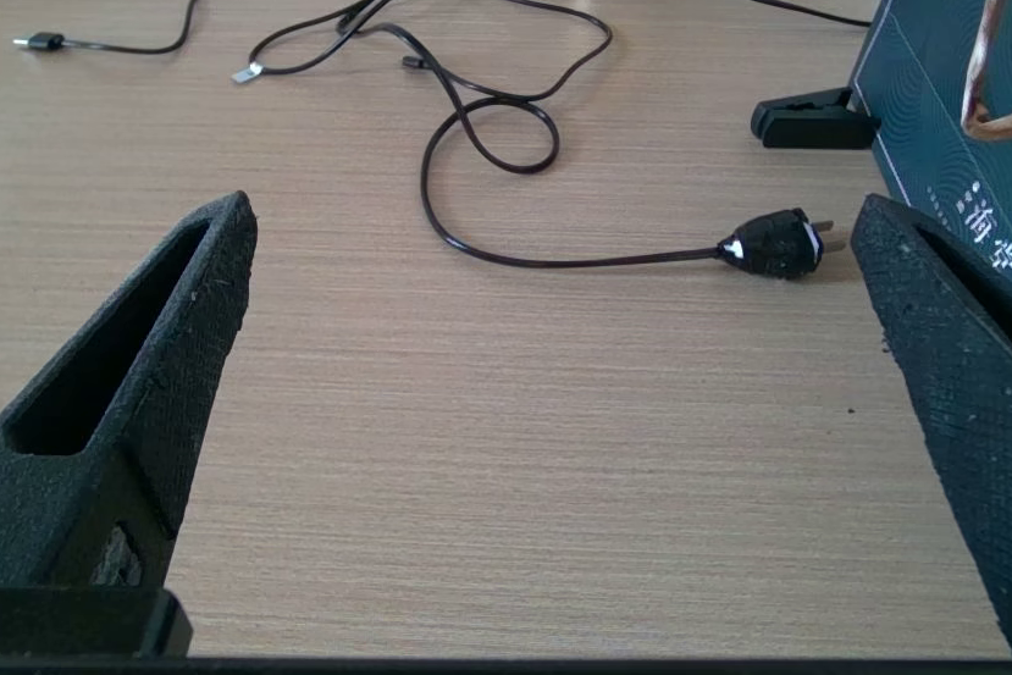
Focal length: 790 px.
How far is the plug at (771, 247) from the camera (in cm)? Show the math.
Actual size ~ 4.6 cm
Endpoints: (723, 260), (821, 235)
Size in pixels = sqrt((821 - 723)**2 + (260 - 235)**2) = 101 px
Distance from the camera = focal length * actual size / size in pixels = 790 * 4.6 / 101 = 36.0 cm
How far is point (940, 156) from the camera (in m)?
0.365
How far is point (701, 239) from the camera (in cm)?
38.1
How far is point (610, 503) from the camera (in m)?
0.289
